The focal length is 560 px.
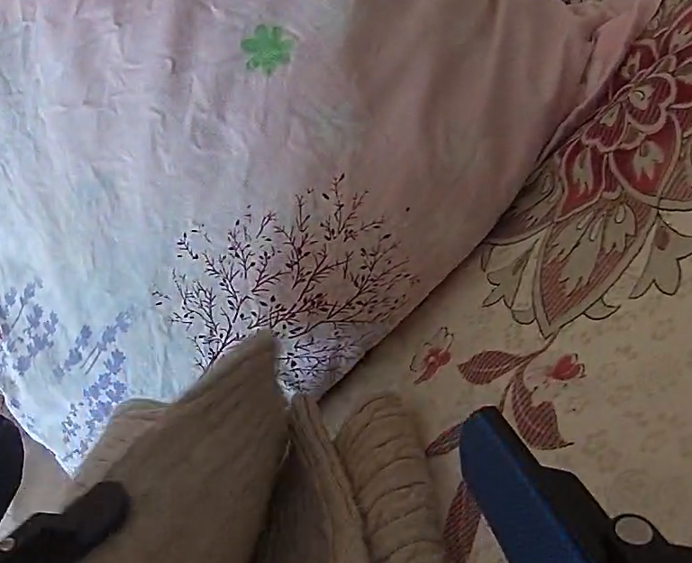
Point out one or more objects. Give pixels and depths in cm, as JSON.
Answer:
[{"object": "pillow", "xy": [207, 70], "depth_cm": 22.9}]

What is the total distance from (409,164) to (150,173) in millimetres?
118

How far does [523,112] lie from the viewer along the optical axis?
0.229 meters

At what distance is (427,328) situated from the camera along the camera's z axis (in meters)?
0.263

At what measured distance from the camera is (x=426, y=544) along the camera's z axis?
170 millimetres

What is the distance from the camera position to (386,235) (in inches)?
9.22

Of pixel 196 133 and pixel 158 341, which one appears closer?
pixel 196 133

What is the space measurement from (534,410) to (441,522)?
0.167 ft

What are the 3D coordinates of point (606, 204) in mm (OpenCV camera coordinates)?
(105, -29, 203)

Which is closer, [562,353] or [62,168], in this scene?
[562,353]

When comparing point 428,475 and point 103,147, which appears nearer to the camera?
point 428,475

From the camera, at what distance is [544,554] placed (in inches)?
3.24

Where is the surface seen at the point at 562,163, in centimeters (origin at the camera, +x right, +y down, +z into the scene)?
(9.7, -5.0, 22.8)

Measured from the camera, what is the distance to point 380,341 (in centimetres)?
29.0

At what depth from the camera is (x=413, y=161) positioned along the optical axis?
8.82 inches

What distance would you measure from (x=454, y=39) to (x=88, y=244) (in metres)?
0.204

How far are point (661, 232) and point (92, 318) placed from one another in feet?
0.878

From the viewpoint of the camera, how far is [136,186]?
0.807ft
